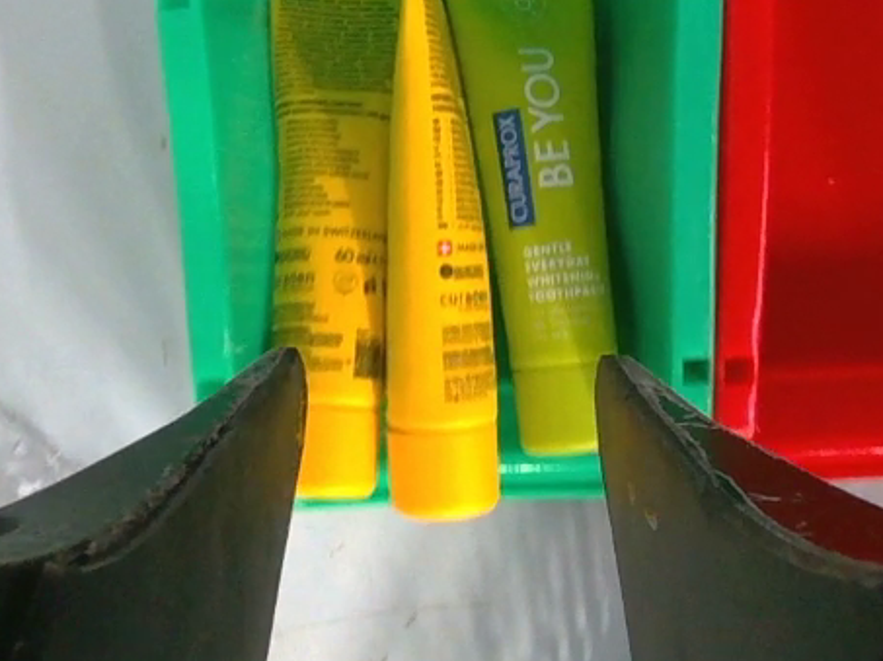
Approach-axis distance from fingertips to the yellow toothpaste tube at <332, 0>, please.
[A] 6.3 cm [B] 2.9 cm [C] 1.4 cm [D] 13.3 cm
D

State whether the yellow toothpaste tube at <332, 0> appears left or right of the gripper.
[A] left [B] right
A

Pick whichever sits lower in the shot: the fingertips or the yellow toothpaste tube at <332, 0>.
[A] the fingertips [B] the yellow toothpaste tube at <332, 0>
A

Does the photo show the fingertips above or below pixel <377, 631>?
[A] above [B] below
A

